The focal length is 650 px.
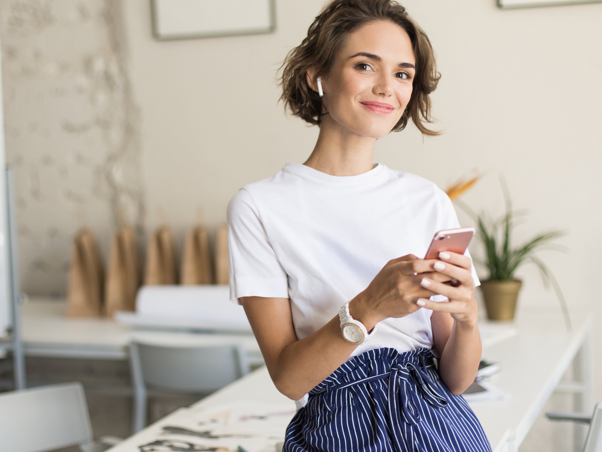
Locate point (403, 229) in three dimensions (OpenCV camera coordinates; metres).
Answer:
(0.16, 0.01, 1.03)

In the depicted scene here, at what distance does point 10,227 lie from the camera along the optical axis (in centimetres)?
228

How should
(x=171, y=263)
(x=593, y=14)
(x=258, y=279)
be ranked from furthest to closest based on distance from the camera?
(x=171, y=263), (x=593, y=14), (x=258, y=279)

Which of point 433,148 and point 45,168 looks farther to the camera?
point 45,168

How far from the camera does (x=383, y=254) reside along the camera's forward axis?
101cm

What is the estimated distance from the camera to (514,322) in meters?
2.20

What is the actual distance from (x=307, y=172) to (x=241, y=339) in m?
1.28

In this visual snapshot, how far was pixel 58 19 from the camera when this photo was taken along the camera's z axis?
9.34 ft

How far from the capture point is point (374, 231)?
101 cm

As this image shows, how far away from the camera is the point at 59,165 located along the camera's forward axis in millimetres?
2916

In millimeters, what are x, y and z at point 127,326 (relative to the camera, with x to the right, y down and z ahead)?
(-663, 381, 2450)

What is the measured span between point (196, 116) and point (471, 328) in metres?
1.92

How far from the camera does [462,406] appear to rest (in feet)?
3.44

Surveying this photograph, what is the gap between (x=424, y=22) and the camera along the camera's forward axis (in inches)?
90.8

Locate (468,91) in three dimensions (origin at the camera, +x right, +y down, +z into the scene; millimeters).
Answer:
(596, -477, 2311)

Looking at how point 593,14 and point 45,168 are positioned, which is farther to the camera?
point 45,168

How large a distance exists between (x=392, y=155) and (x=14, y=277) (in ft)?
4.74

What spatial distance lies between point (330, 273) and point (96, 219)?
2102 millimetres

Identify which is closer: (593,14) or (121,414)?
(593,14)

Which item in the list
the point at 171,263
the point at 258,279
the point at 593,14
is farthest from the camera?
the point at 171,263

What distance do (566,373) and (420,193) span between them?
160cm

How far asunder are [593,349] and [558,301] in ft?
0.65

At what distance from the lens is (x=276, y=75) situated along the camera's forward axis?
2245 mm
